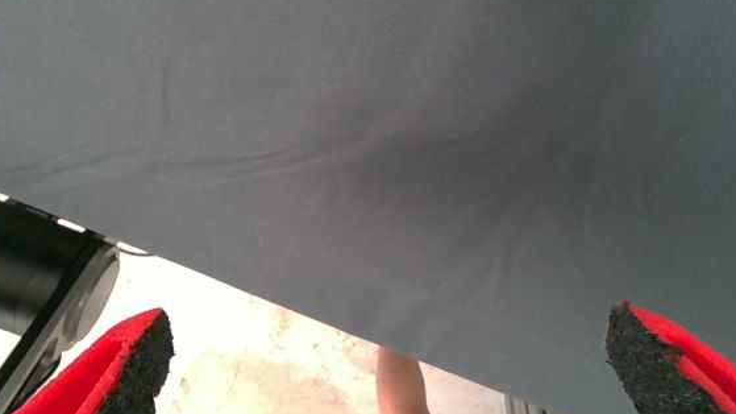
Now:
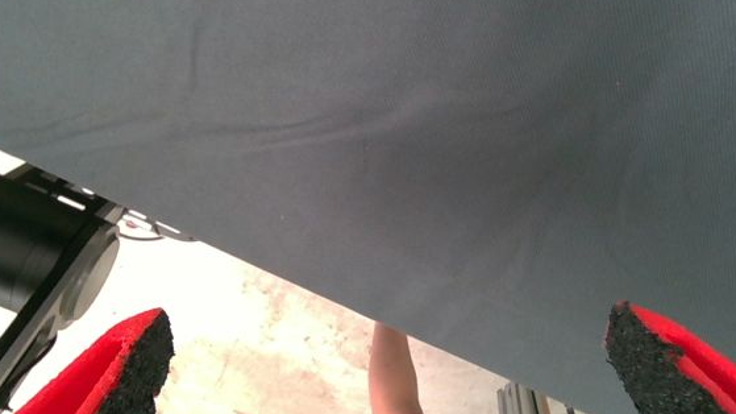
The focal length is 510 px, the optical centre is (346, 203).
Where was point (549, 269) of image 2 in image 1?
[523, 284]
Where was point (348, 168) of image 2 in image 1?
[320, 194]
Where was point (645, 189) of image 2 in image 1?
[609, 204]
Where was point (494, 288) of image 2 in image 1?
[471, 303]
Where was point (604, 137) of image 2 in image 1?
[564, 157]
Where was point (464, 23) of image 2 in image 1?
[418, 55]
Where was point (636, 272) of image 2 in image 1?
[608, 284]
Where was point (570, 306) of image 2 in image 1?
[547, 318]
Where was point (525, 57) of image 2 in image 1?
[481, 85]
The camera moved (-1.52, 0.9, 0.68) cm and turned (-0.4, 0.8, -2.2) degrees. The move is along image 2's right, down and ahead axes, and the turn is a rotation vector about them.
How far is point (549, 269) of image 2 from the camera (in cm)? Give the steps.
In image 1: (523, 284)
Lens distortion: small
With the camera's turn undone = (523, 284) rotated by (0.4, -0.8, 2.2) degrees = (512, 287)
Shift in x = 512 - 549 = -37 px
Pixels from centre = 512 - 346 = 166 px
Depth = (focal length × move right - pixels from centre × move ahead) / shift = (510 × (-1.52) - 166 × 0.68) / (-37) = (-775.2 - 112.88) / (-37) = -888.08 / (-37) = 24.0 cm
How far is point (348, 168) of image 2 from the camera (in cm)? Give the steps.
In image 1: (320, 194)
Lens distortion: small
With the camera's turn undone = (320, 194) rotated by (0.4, -0.8, 2.2) degrees = (313, 189)
Shift in x = 313 - 348 = -35 px
Pixels from centre = 313 - 346 = -33 px
Depth = (focal length × move right - pixels from centre × move ahead) / shift = (510 × (-1.52) - (-33) × 0.68) / (-35) = (-775.2 - (-22.44)) / (-35) = -752.76 / (-35) = 21.5 cm
